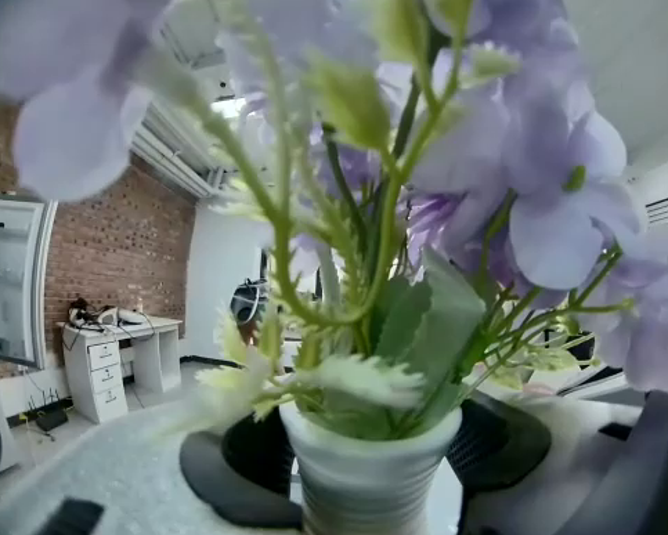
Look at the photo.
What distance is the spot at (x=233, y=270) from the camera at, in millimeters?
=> The depth is 2945 millimeters.
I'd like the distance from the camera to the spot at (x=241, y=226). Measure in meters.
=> 3.048 meters from the camera.
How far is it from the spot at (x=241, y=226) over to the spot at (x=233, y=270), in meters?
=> Approximately 0.663 meters.
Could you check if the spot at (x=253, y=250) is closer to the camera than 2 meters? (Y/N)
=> N
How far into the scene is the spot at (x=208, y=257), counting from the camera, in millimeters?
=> That's 2980 millimeters.
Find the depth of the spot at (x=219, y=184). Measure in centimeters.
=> It's 298.6 centimeters away.
